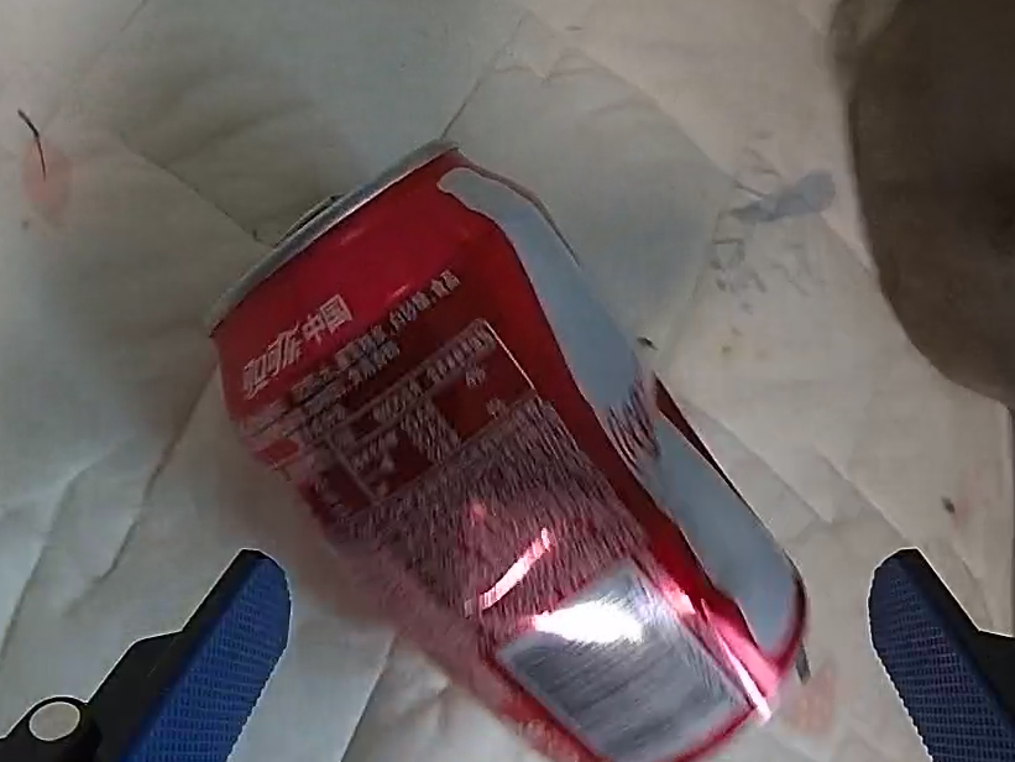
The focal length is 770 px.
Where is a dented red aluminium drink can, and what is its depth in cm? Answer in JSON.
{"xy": [420, 360], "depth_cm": 9.6}
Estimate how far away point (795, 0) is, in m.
0.24
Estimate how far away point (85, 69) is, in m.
0.13
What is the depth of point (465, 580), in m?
0.10
